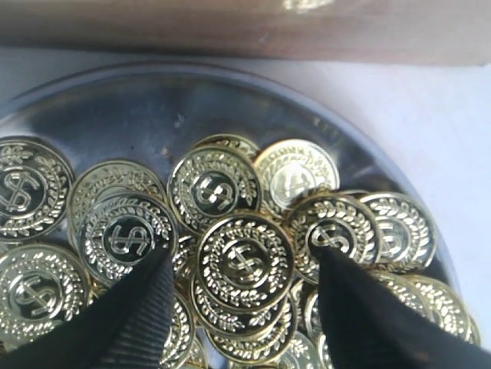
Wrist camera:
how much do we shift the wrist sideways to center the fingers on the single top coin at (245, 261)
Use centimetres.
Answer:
The sideways correction needed to align the end effector with the single top coin at (245, 261) is 0.1 cm left.
